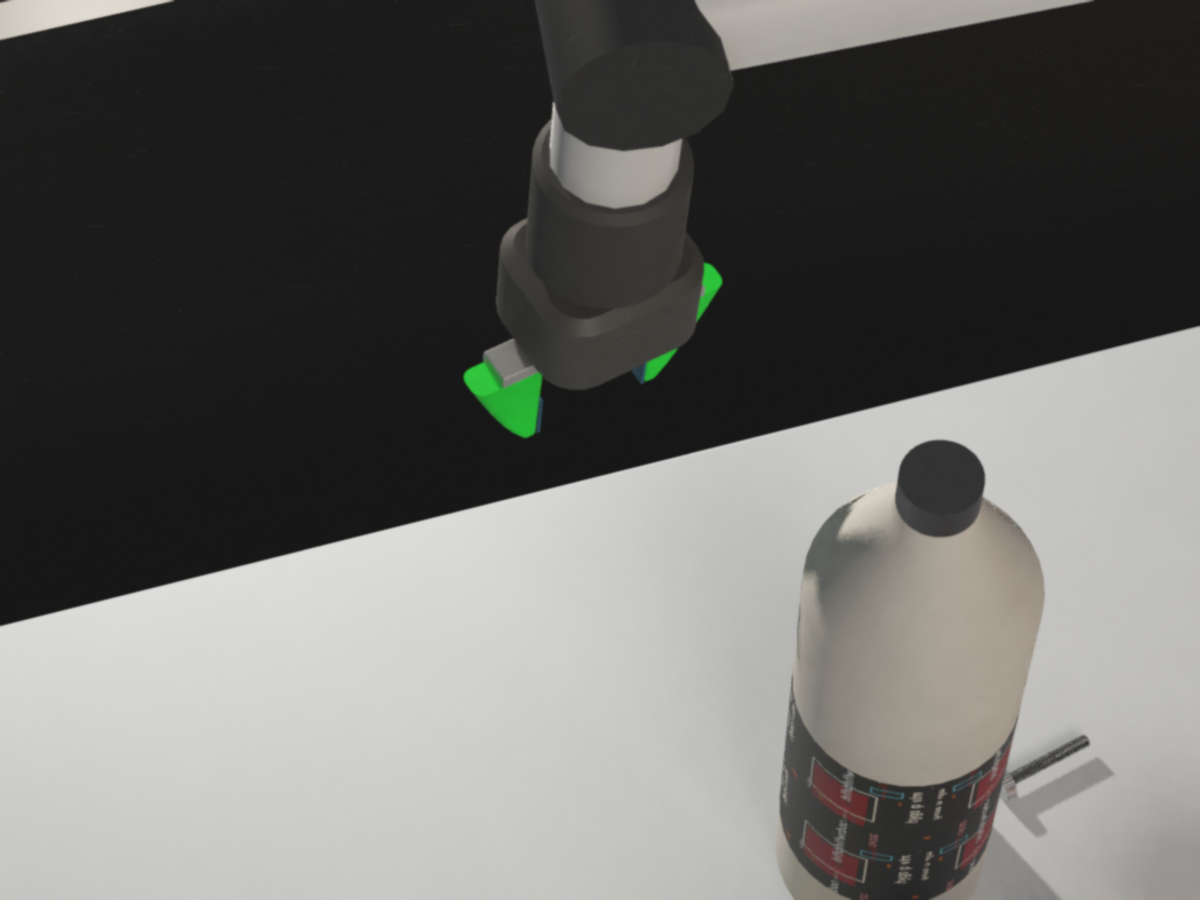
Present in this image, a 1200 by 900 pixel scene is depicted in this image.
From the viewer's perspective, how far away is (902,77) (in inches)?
67.69

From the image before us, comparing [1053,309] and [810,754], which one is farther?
[1053,309]

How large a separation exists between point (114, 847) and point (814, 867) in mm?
298

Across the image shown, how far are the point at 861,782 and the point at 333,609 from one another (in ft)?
0.999

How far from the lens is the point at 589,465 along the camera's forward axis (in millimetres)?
1965

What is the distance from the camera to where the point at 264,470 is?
73.51 inches

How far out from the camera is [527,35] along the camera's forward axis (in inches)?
63.03

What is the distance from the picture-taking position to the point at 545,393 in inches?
74.11

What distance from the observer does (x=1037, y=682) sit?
1462 mm

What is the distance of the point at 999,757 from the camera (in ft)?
4.213

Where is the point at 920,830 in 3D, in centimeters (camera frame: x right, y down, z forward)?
(12.4, 14.7, 130.3)

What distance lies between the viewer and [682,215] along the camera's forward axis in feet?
3.772

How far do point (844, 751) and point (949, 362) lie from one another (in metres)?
0.749

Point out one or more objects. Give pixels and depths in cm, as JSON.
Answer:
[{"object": "bolt", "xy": [1040, 765], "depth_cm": 143.2}]

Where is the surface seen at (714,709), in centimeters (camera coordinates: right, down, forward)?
(4.9, 11.2, 145.6)

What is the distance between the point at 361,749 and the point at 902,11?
1.656 ft

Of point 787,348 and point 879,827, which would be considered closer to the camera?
point 879,827

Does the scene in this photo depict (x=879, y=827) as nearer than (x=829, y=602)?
No
